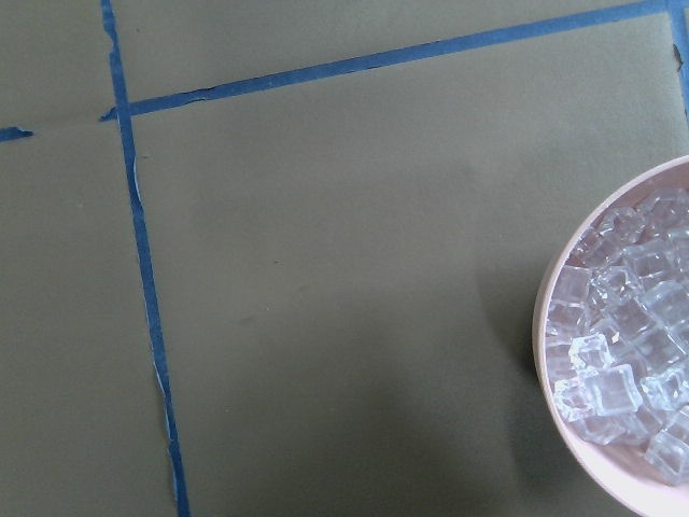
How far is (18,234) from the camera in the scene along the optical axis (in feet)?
1.263

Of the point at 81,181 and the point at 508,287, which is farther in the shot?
the point at 81,181

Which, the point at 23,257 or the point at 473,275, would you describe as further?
the point at 23,257

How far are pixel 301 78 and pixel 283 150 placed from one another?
55 mm

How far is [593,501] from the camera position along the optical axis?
13.78 inches

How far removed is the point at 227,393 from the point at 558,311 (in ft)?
0.784

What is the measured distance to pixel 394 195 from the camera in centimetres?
36.2

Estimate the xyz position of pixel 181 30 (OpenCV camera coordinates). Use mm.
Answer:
(-123, -170, 373)

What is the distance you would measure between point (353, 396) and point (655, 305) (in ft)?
0.673

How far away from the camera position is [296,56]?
0.367 metres

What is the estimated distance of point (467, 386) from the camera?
1.177 ft

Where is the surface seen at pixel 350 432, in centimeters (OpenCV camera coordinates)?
(0.3, 12.9, 36.6)

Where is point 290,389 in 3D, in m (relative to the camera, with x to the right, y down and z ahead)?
(-0.041, 0.098, 0.369)

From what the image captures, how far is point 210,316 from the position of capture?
373 mm

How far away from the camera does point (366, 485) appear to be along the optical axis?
0.365m

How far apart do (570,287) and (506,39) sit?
0.183 meters

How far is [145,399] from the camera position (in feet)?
1.240

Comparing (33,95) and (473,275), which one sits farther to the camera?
(33,95)

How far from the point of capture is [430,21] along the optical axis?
359 millimetres

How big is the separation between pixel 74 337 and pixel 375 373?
0.760 feet

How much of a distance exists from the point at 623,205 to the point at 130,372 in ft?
1.185
